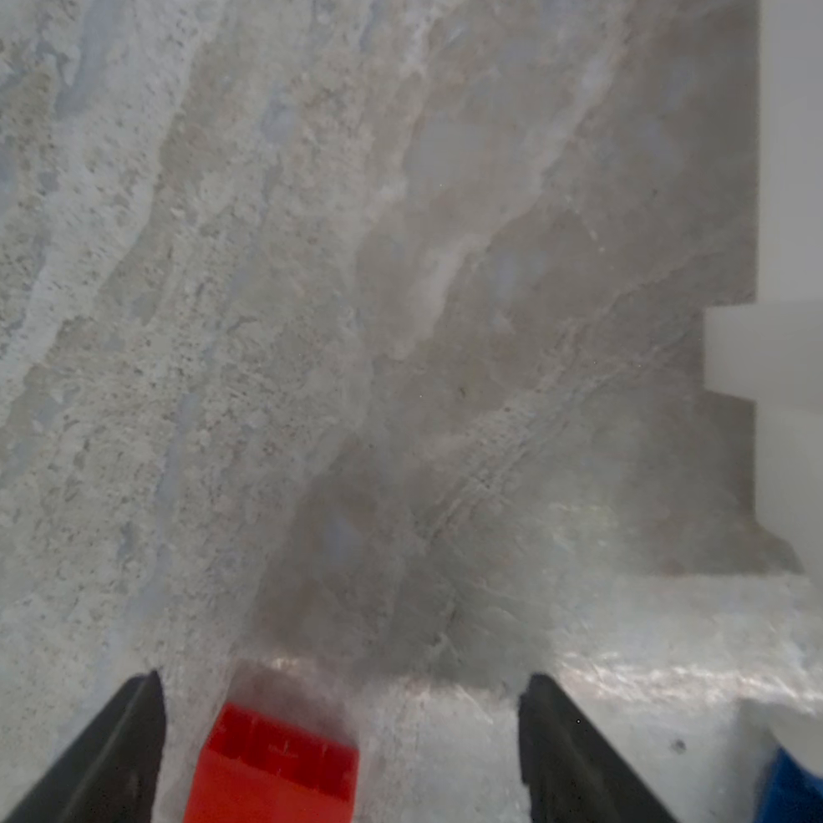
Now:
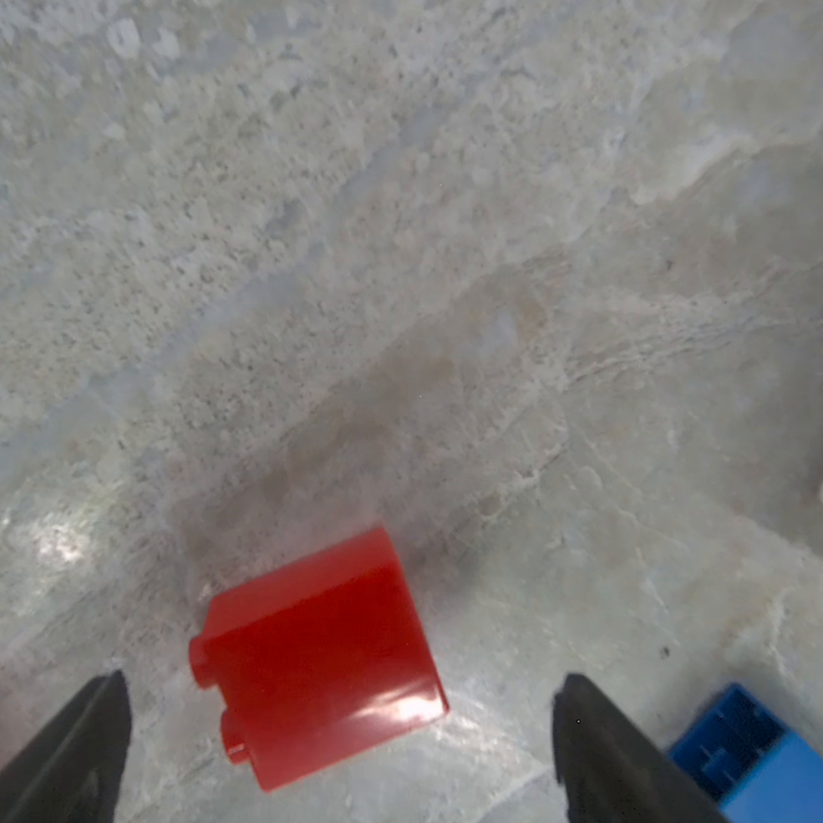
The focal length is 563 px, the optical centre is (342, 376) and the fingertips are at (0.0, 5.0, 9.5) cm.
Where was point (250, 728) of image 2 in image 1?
out of view
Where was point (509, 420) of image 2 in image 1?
[392, 603]
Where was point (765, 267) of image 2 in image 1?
[561, 336]
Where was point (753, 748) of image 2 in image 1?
out of view
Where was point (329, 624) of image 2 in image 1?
out of view
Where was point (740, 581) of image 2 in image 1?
[724, 640]
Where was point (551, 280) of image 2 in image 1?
[362, 466]
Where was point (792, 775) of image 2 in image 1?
out of view
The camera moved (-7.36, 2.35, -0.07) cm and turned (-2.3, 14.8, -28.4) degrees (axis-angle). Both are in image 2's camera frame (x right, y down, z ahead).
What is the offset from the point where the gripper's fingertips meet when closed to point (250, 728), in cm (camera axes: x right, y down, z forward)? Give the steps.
Same point in image 1: out of view, so can't triangulate
Estimated depth ≈ 10.1 cm
Right of the camera ≈ -1.7 cm
Down from the camera ≈ 5.9 cm
Offset = (right, down, depth) - fingertips = (-1.7, 5.9, 10.1) - (0.0, 5.0, 9.5) = (-1.7, 0.9, 0.6) cm
Between the fingers? maybe
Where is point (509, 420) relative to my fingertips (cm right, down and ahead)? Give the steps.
Same point in image 1: (392, 603)
Lens distortion: small
Corrected for the turn = (392, 603) rotated by (2.3, -14.8, 28.4) degrees = (140, 546)
Disparity in x = 140 - 509 = -369 px
Pixels from centre = 140 - 342 = -202 px
Depth = (focal length × move right - pixels from centre × move ahead) / disparity = (563 × (-7.36) - (-202) × (-0.07)) / (-369) = (-4143.68 - 14.14) / (-369) = -4157.82 / (-369) = 11.3 cm
Right of the camera = (x - centre x) × depth / focal length = (509 - 342) × 11.3 / 563 = 3.4 cm
Down from the camera = (y - centre y) × depth / focal length = (420 - 376) × 11.3 / 563 = 0.9 cm
Offset = (right, down, depth) - fingertips = (3.4, 0.9, 11.3) - (0.0, 5.0, 9.5) = (3.4, -4.1, 1.8) cm
Between the fingers? no
